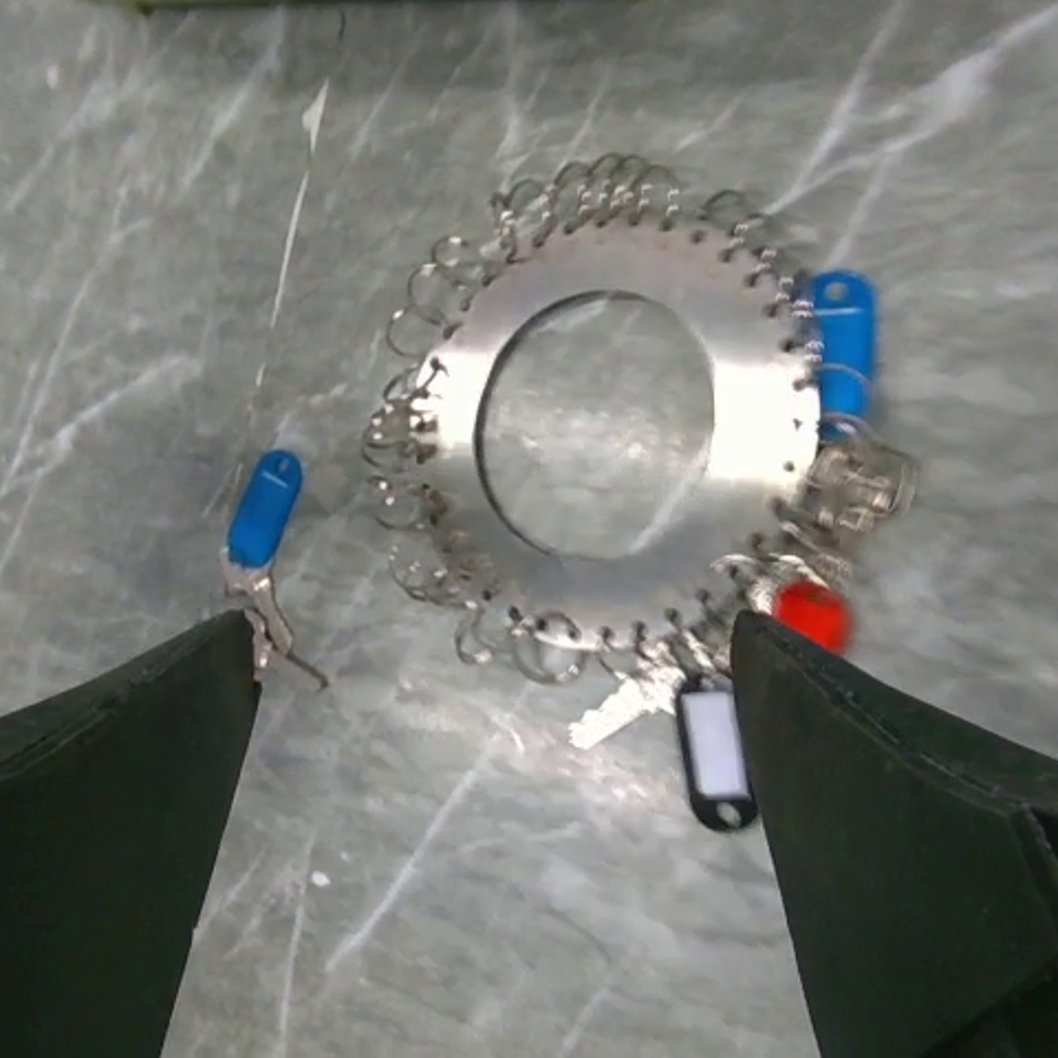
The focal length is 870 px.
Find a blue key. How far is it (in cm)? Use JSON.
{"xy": [267, 505], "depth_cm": 33.7}
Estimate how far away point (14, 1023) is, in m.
0.08
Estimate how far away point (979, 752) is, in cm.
8.5
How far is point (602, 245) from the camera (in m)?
0.28
